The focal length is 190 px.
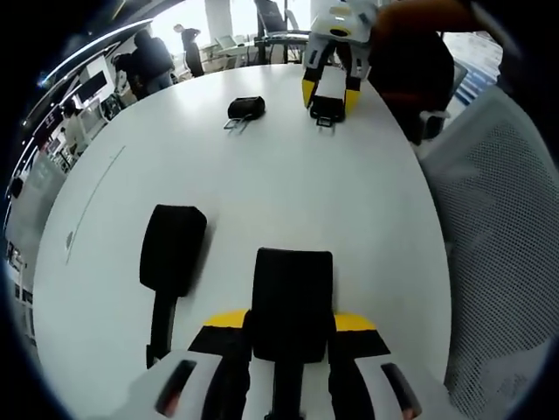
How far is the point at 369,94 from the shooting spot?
303 mm

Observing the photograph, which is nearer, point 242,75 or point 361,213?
point 361,213

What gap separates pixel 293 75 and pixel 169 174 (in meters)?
0.382

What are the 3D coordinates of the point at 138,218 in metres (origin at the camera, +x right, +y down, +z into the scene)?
(-0.180, -0.004, 0.168)

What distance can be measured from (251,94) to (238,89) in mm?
56

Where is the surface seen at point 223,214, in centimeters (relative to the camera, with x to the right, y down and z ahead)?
(-6.1, -0.7, 16.6)

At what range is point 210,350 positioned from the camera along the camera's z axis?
0.198 feet

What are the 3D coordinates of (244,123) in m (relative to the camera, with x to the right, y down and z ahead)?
(-0.064, -0.144, 0.239)

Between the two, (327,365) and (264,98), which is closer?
(327,365)

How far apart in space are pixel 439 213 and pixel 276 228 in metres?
0.205

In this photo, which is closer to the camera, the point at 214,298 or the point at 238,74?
the point at 214,298

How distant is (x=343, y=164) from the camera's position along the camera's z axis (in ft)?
0.629

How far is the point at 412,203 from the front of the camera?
0.166 metres

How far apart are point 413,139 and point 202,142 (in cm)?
88.3

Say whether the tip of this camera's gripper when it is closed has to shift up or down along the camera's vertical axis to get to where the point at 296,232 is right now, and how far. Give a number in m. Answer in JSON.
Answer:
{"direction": "up", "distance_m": 0.050}

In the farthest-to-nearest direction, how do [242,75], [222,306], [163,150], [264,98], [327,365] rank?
[242,75]
[264,98]
[163,150]
[222,306]
[327,365]

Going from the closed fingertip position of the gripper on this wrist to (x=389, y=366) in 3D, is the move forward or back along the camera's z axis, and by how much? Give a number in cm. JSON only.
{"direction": "back", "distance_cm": 7.0}

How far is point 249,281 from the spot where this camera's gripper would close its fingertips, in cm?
4.2

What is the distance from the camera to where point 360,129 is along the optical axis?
0.228 m

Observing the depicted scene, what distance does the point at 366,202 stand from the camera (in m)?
0.168

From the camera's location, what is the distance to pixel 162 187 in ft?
0.616

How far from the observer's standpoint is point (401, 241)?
0.147 m

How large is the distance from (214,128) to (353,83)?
219 millimetres

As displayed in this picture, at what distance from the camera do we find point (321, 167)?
0.190 meters

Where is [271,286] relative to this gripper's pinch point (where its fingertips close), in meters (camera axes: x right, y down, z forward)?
(-0.013, -0.021, -0.014)

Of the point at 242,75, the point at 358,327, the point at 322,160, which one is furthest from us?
the point at 242,75
